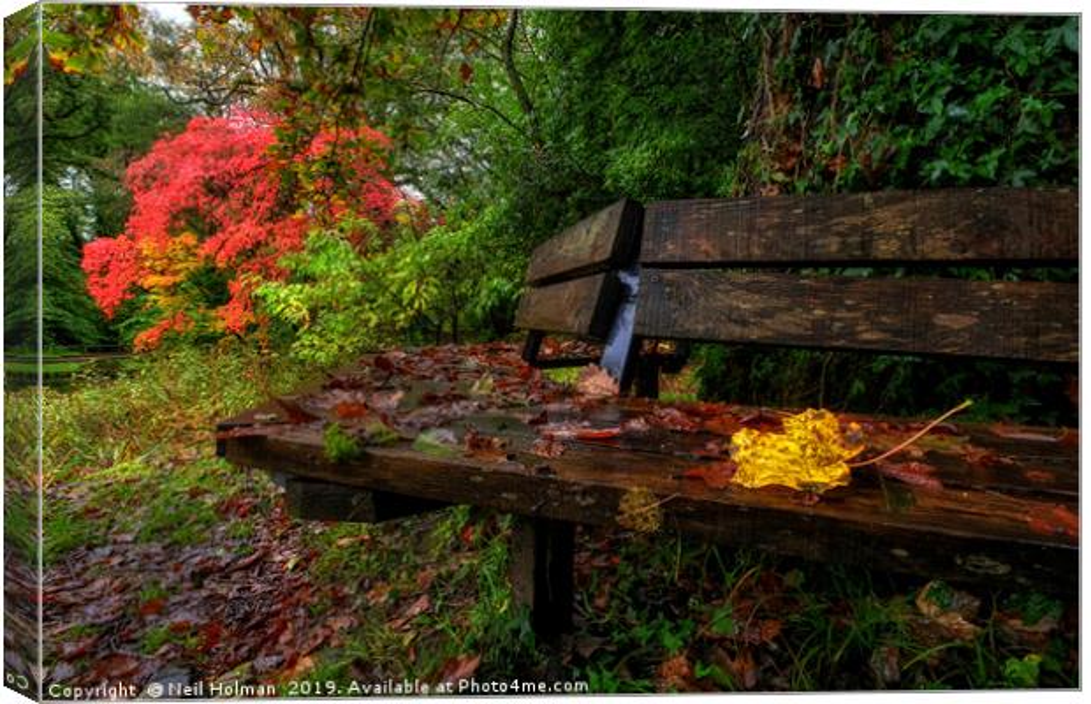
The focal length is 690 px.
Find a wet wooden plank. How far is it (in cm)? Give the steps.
Pixel: (725, 513)
Endpoints: (226, 449), (1070, 548)
Size in the image = sqrt((1070 - 226)^2 + (548 - 449)^2) = 850 px
Real size: about 93.7 cm
Distance = focal length * real size / size in the image = 690 * 93.7 / 850 = 76.1 cm
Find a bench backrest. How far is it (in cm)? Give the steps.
Pixel: (871, 310)
Endpoints: (534, 268), (1077, 257)
Size in the image = sqrt((1077 - 534)^2 + (268 - 257)^2) = 543 px
Real size: about 91.3 cm
Distance = focal length * real size / size in the image = 690 * 91.3 / 543 = 116.0 cm
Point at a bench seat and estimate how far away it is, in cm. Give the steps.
Pixel: (669, 456)
Endpoints: (226, 421), (1077, 520)
Size in the image = sqrt((1077 - 226)^2 + (520 - 421)^2) = 857 px
Real size: about 109.9 cm
Distance = focal length * real size / size in the image = 690 * 109.9 / 857 = 88.5 cm
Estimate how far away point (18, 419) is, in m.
1.015
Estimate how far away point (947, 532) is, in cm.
69.5
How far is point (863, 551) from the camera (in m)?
0.726
